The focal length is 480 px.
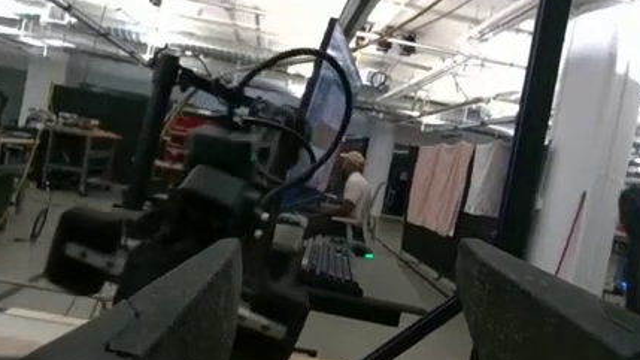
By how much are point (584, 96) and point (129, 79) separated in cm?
461.9

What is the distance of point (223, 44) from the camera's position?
211.76 inches

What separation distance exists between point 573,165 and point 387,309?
3772 millimetres

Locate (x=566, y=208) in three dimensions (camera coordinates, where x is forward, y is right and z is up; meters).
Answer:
(4.265, 2.147, -0.247)

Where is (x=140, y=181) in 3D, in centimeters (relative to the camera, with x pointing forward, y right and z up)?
(120.2, -45.1, -0.4)

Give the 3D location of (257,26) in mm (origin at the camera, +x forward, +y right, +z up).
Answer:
(5331, -701, 1708)

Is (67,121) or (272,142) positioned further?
(67,121)

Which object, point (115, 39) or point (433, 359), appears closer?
point (433, 359)

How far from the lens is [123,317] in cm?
6.9

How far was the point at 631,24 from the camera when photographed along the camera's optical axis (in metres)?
4.085

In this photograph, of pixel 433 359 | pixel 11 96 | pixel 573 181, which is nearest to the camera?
pixel 433 359

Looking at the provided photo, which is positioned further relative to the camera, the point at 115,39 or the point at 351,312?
the point at 115,39

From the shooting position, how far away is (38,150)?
5.171 metres

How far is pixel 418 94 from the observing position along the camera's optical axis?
5.655m

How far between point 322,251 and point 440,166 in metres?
4.540

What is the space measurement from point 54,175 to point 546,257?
5148 millimetres

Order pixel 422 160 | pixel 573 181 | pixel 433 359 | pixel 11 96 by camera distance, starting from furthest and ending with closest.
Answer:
pixel 422 160
pixel 11 96
pixel 573 181
pixel 433 359

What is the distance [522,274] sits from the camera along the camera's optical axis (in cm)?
8.6

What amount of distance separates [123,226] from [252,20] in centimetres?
532.1

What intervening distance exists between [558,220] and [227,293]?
475.0 centimetres

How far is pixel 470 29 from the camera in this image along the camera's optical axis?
4934mm

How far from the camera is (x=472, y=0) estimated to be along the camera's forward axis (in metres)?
4.460

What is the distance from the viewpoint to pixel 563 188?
4309 millimetres
